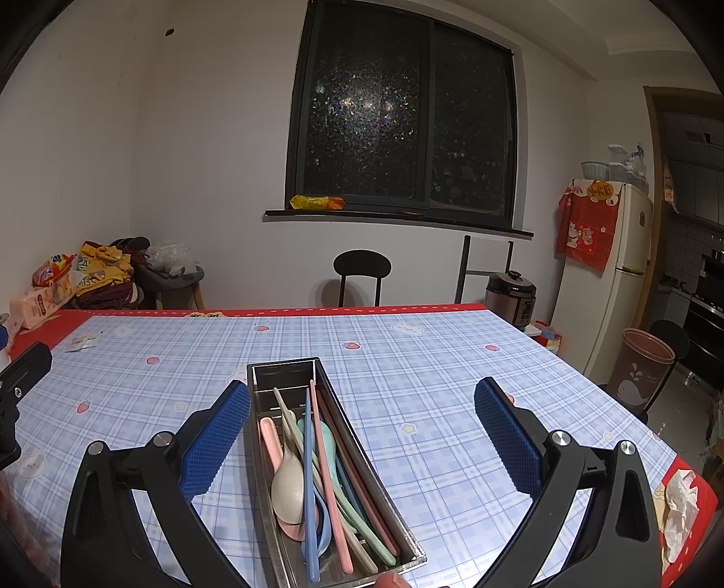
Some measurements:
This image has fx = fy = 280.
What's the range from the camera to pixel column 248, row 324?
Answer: ~534 mm.
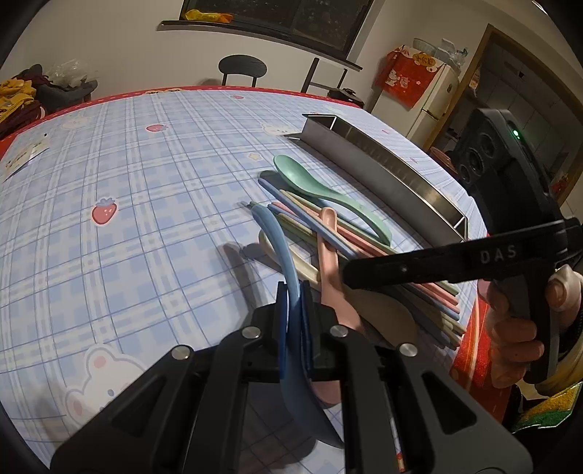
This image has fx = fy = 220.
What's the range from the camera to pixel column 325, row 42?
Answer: ~1254 mm.
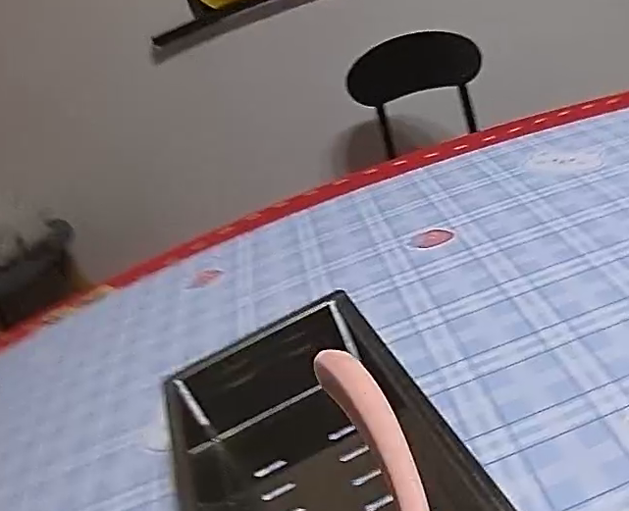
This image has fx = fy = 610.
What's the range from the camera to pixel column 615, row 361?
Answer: ~235 mm.
